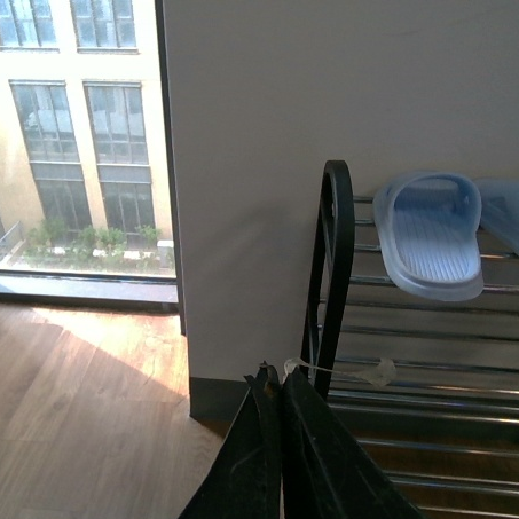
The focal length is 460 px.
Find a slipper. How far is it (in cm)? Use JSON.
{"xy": [426, 211], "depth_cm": 49.1}
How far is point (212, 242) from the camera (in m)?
0.644
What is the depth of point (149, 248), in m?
1.200
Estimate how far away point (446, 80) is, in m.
0.502
